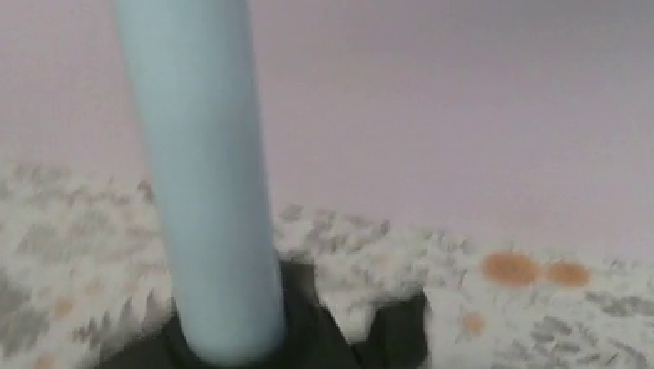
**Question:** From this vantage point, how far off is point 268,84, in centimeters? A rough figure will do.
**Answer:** 57

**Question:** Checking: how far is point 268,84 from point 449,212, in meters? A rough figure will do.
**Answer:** 0.17

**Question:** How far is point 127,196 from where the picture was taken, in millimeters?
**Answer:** 649

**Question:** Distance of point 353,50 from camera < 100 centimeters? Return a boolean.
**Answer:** true

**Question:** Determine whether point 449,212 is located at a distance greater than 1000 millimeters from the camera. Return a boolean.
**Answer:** false

